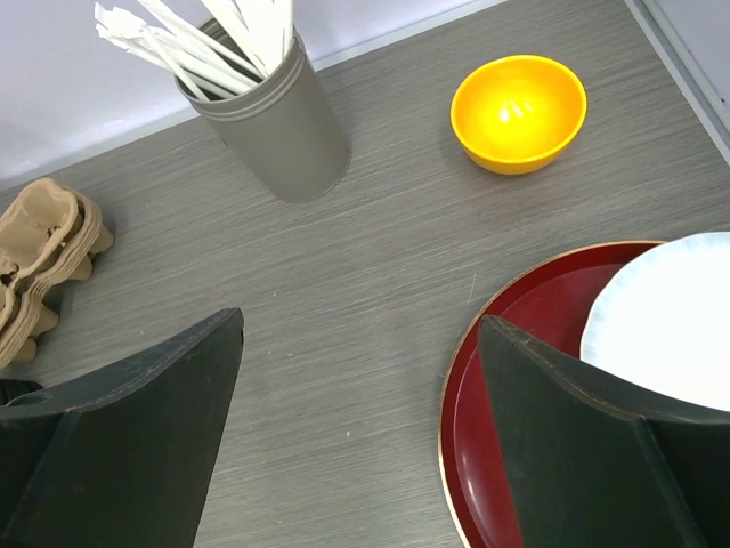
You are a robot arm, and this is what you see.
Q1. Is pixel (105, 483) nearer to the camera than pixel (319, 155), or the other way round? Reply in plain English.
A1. Pixel (105, 483) is the nearer one.

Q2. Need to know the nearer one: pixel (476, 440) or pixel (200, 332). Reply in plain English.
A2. Pixel (200, 332), I think.

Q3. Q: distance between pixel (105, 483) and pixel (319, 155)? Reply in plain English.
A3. Straight line: 38 cm.

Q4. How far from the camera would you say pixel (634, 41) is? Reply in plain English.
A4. That's 44 cm.

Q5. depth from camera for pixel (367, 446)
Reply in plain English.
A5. It's 37 cm away.

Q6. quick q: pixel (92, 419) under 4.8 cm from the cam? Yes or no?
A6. no

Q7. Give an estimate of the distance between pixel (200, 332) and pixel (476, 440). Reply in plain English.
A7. The distance is about 29 cm.

